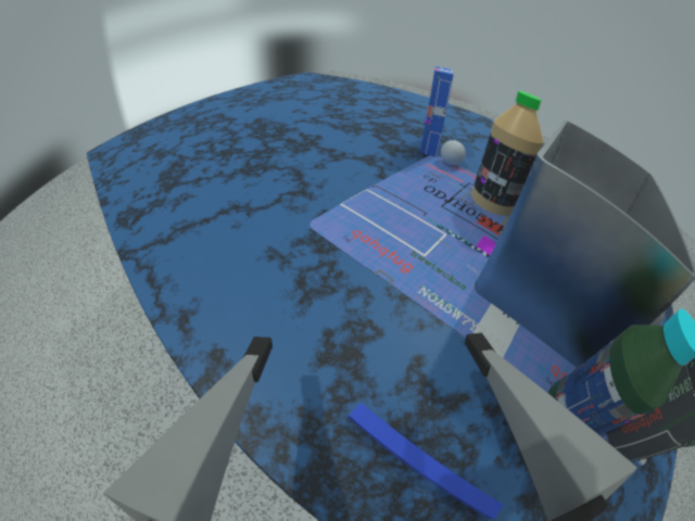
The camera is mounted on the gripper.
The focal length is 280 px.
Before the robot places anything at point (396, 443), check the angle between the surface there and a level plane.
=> 1 degree.
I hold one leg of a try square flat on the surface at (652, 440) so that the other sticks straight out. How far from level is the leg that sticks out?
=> 2 degrees.
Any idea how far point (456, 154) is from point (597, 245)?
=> 289 mm.
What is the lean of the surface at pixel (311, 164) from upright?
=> 90 degrees.
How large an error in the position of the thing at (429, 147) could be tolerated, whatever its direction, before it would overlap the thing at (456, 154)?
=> 7 mm.
